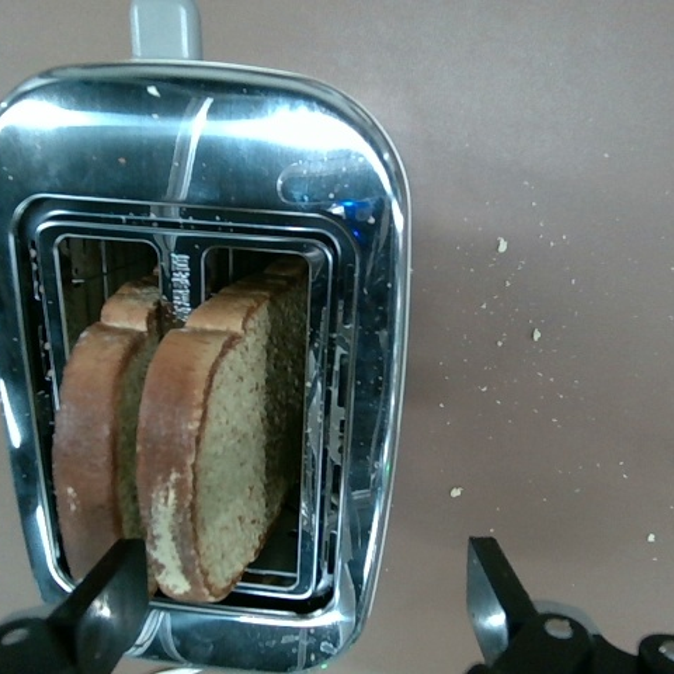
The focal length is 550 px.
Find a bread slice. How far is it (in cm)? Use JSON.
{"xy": [221, 414], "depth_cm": 16.8}
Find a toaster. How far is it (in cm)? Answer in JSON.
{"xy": [200, 172], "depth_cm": 17.1}
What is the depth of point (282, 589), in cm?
22.6
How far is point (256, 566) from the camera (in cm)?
22.9
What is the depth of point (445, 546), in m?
0.427
